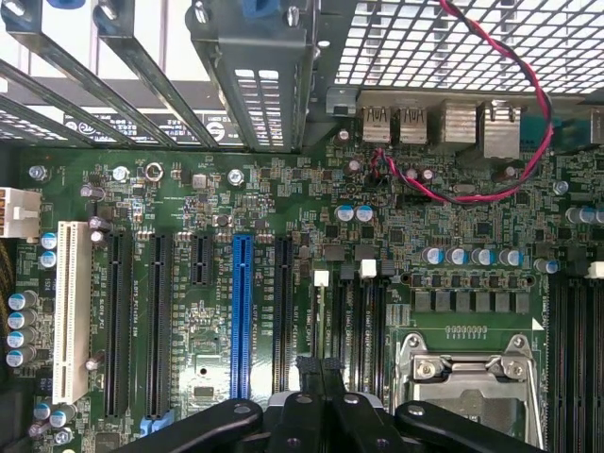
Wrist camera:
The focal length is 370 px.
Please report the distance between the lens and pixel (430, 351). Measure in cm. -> 19.1 centimetres
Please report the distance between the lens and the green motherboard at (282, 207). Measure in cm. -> 19.1 centimetres
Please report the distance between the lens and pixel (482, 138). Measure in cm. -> 16.6 centimetres
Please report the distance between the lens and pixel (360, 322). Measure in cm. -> 18.9 centimetres
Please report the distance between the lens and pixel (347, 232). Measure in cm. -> 19.2 centimetres
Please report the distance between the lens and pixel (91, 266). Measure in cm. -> 18.5 centimetres
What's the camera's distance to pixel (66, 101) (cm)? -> 12.7 centimetres
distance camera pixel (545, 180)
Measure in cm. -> 19.6 centimetres
